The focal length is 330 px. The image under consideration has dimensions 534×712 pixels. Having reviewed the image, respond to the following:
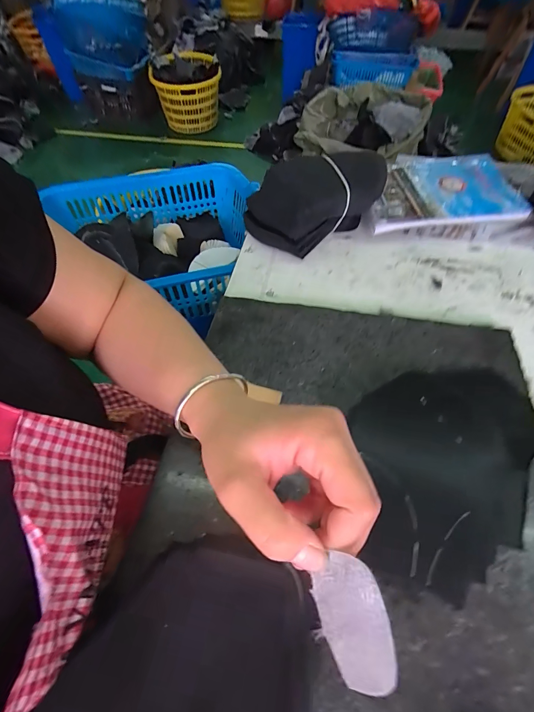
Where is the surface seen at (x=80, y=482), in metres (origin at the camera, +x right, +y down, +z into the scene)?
(-0.130, 0.088, 0.228)

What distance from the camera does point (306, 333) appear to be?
1.340 ft

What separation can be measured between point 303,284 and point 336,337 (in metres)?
0.124

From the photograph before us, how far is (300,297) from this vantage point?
489 millimetres

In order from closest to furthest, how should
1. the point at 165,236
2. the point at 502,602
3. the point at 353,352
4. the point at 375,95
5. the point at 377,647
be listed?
the point at 377,647 → the point at 502,602 → the point at 353,352 → the point at 165,236 → the point at 375,95

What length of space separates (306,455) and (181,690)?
0.175m

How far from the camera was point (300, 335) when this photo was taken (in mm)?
405

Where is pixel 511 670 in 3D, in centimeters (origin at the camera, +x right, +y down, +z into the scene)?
(18.2, 23.4, 24.4)

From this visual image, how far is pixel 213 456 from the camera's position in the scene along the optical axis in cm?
18.8

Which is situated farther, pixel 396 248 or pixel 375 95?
pixel 375 95

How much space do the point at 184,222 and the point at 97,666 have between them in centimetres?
88.6

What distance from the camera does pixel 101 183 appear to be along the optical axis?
32.65 inches

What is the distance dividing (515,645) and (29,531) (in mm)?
353

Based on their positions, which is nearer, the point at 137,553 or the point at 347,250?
the point at 137,553

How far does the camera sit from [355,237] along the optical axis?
547 mm

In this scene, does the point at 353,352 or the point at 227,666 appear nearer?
the point at 227,666

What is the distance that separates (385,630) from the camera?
146 mm

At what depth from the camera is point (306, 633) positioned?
20.8 cm

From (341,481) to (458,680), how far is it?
0.729ft

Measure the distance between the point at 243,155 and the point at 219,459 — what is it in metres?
2.484

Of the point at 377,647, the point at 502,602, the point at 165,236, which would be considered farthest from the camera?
the point at 165,236

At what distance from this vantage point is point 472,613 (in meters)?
0.262

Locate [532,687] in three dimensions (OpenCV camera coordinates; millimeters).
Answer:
(195, 243, 240)
